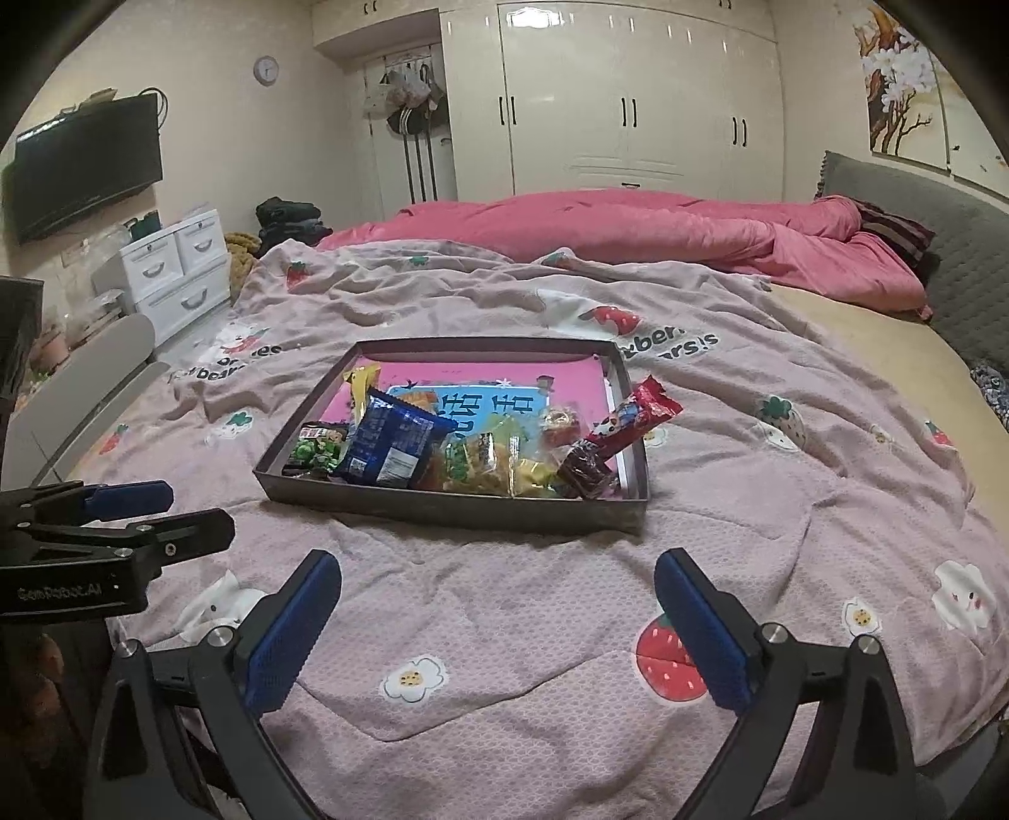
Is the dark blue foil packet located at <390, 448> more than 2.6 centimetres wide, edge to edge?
Yes
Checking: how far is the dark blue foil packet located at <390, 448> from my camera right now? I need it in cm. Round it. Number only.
26
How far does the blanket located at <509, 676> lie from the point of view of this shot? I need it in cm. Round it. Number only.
18
